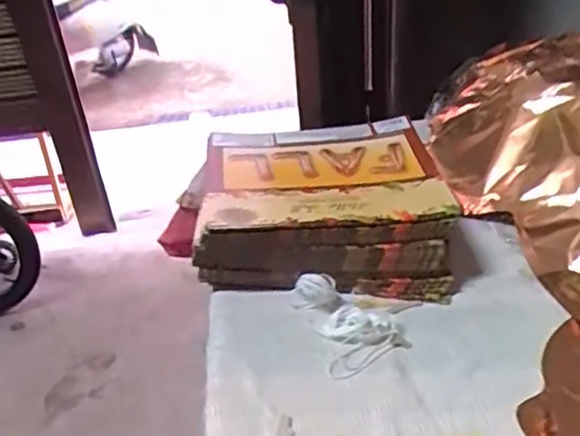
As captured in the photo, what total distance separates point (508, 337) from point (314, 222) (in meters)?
0.17

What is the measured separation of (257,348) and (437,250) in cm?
15.6

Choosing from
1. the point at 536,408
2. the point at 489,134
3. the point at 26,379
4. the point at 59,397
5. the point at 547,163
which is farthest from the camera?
the point at 26,379

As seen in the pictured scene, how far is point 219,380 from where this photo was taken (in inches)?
16.29

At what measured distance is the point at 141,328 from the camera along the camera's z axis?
156.2 centimetres

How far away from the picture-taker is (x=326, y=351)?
43.8 cm

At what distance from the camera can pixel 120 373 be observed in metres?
1.50

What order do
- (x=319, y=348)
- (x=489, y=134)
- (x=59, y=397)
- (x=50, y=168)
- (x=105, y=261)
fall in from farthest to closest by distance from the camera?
(x=50, y=168) → (x=105, y=261) → (x=59, y=397) → (x=489, y=134) → (x=319, y=348)

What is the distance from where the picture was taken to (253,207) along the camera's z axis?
0.48 metres

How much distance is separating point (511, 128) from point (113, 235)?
5.378 ft

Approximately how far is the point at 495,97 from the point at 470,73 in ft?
0.13

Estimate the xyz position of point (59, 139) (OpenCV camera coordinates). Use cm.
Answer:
(-84.3, -28.7, 223.1)

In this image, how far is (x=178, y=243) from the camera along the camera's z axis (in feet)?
2.69

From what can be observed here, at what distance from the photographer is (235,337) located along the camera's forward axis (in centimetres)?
45.2

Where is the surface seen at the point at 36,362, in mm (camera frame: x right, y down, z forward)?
(-649, 370, 1563)

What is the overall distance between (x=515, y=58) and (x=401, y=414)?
0.40m

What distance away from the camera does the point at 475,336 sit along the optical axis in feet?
1.48

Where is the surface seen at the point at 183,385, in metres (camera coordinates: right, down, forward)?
(-0.228, 0.357, 1.303)

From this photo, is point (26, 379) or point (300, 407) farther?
point (26, 379)

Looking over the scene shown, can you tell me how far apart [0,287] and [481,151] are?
1.44m

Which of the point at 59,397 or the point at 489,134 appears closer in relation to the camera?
the point at 489,134

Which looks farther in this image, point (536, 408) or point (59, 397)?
point (59, 397)

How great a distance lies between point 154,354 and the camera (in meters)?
1.47
